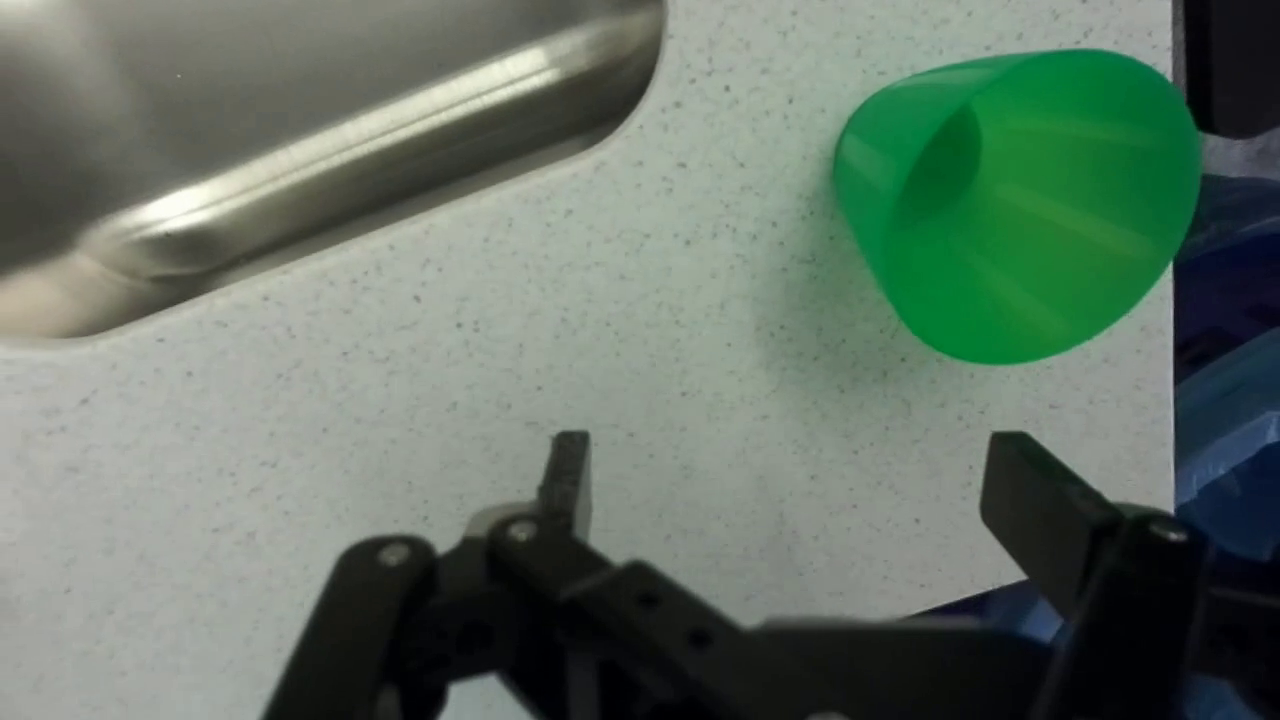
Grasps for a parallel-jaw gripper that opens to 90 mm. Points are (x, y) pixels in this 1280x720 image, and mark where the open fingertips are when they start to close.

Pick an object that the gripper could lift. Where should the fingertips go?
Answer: [[864, 300], [1024, 32]]

